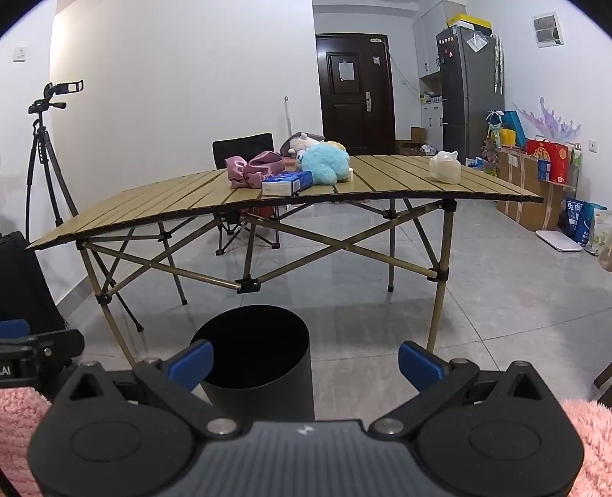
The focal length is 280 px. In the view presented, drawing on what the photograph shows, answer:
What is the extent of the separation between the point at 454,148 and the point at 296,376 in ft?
9.97

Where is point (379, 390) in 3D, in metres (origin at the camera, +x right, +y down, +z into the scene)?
(0.181, 0.285, 0.659)

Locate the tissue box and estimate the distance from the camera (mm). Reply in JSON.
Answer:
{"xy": [288, 182], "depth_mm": 398}

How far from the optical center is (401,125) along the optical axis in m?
3.74

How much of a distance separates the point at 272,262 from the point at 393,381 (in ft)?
2.73

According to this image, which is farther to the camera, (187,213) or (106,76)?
(106,76)

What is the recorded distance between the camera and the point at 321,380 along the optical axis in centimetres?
70.9

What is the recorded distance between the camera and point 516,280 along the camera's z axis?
100.8 cm

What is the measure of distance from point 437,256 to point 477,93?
7.010ft

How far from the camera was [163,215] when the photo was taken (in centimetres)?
42.1

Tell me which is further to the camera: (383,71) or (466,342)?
(383,71)

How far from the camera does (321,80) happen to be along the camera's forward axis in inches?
135.76

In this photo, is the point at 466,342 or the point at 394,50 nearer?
the point at 466,342

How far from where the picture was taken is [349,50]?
319.6cm

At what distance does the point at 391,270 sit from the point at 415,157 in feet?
1.33

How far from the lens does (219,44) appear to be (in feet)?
4.90

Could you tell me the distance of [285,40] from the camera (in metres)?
1.50

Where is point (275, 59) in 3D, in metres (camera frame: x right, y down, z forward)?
(-0.223, -1.543, 1.580)
